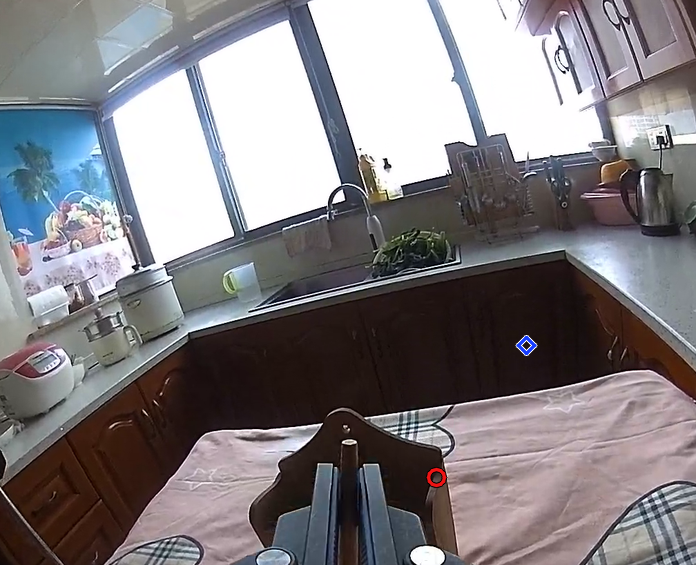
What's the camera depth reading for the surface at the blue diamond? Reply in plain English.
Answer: Depth: 1.30 meters.
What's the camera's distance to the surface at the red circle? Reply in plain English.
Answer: It's about 0.28 meters away.
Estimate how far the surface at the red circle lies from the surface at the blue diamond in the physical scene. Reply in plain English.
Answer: Roughly 1.15 meters.
